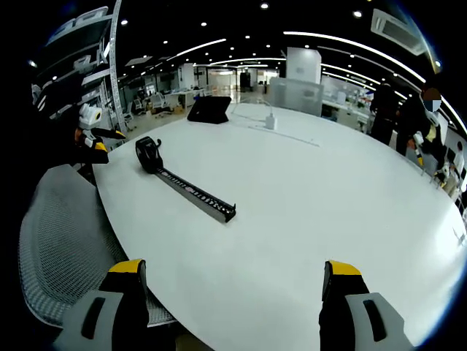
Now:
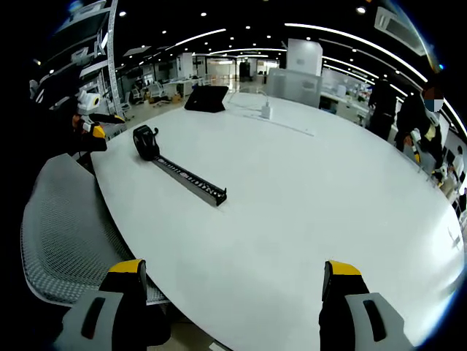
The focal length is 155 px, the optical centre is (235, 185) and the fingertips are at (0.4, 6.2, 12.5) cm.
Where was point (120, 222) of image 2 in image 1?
[120, 233]
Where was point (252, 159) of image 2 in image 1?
[258, 171]
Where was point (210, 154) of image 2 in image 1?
[216, 167]
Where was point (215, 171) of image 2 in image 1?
[222, 185]
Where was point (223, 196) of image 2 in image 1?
[232, 213]
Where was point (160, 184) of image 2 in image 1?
[164, 198]
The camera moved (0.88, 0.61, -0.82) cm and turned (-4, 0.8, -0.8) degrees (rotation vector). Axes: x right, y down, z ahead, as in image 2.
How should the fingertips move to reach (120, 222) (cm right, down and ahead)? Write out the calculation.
Same point in image 1: (120, 233)
Lens distortion: too large to triangulate
Depth by eye ≈ 21.1 cm
Right of the camera ≈ -20.3 cm
Down from the camera ≈ 6.5 cm
From the fingertips = (right, down, depth) − fingertips = (-20.3, 6.5, 21.1) − (0.4, 6.2, 12.5) = (-20.7, 0.3, 8.6) cm
Between the fingers? no
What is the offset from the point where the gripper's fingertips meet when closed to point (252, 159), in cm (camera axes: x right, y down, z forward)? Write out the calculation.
Same point in image 1: (258, 171)
Lens distortion: small
Corrected for the turn = (258, 171) rotated by (4, -0.8, 0.8) degrees = (256, 160)
Disparity in x = 256 − 252 = 4 px, too small to triangulate
Depth by eye ≈ 33.6 cm
Right of the camera ≈ 3.6 cm
Down from the camera ≈ -5.8 cm
From the fingertips = (right, down, depth) − fingertips = (3.6, -5.8, 33.6) − (0.4, 6.2, 12.5) = (3.2, -12.0, 21.1) cm
Between the fingers? no
